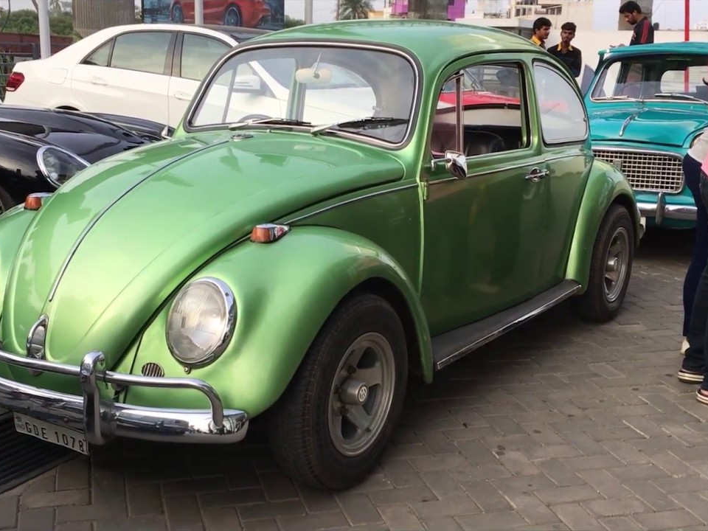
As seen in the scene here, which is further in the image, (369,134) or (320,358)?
(369,134)

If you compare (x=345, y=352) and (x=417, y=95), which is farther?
(x=417, y=95)

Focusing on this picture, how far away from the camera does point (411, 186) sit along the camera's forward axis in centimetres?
382

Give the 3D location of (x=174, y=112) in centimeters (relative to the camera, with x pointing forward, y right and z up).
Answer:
(877, -186, 158)

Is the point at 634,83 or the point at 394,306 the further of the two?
the point at 634,83

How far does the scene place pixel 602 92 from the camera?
8.61 m

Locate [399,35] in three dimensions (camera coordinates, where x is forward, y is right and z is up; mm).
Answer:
(4264, 227, 1151)

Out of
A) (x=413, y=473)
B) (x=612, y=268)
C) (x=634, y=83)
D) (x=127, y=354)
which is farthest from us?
(x=634, y=83)

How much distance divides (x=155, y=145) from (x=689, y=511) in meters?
2.85

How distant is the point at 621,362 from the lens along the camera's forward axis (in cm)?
499

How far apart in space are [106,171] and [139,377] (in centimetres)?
124

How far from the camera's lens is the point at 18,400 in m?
2.97

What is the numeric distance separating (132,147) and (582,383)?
3.80 metres

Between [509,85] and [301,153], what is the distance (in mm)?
1590

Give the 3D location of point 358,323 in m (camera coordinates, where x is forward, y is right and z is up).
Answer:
(3.25, 0.02, -0.22)

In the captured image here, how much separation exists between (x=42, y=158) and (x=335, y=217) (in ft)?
10.7

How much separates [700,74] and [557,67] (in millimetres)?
3747

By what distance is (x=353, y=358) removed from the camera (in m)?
3.39

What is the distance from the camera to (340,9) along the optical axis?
19920 mm

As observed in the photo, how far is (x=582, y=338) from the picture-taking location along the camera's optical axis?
17.7 feet

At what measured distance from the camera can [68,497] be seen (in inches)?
131

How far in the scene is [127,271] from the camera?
306 centimetres

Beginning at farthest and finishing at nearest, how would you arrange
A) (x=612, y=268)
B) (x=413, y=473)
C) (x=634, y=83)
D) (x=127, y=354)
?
(x=634, y=83), (x=612, y=268), (x=413, y=473), (x=127, y=354)
